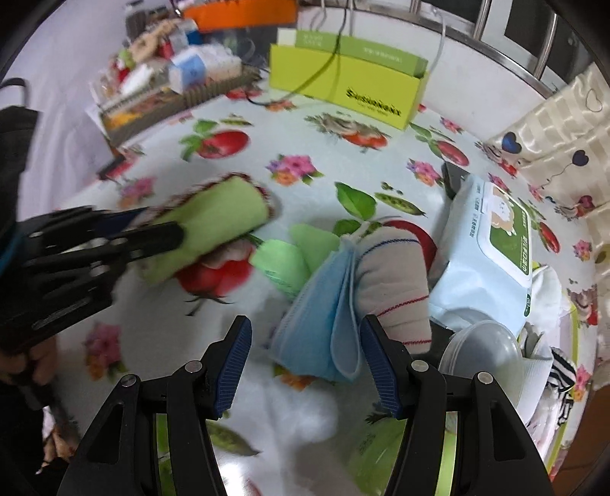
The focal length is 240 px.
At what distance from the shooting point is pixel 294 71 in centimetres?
31.4

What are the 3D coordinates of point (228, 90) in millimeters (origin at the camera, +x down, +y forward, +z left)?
(-317, 339, 142)

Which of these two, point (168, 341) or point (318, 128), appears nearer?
point (168, 341)

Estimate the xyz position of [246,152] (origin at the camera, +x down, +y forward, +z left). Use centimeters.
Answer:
(-12.5, 24.7, 6.7)

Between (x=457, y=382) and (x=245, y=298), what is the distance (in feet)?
0.46

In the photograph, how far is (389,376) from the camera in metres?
0.07

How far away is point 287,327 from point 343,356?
0.03m

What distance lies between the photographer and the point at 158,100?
1.137 ft

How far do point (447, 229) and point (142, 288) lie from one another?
0.26 metres

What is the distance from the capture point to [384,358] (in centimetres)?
8.3

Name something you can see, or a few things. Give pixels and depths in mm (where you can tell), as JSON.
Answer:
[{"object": "clear round tub", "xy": [480, 351]}, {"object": "yellow-green tray", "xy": [575, 343]}, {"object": "blue face mask", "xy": [316, 316], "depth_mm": 127}, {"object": "light green cloth", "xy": [282, 264], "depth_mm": 172}, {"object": "rolled white striped sock", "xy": [397, 275], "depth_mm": 123}]

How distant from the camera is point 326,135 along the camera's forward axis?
0.28 m

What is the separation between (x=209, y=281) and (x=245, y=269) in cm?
3.0

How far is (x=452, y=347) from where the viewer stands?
99 mm

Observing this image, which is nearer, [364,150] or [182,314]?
[182,314]

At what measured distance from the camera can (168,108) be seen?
11.35 inches

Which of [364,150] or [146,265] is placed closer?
[146,265]

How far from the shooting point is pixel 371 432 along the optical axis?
0.11 meters
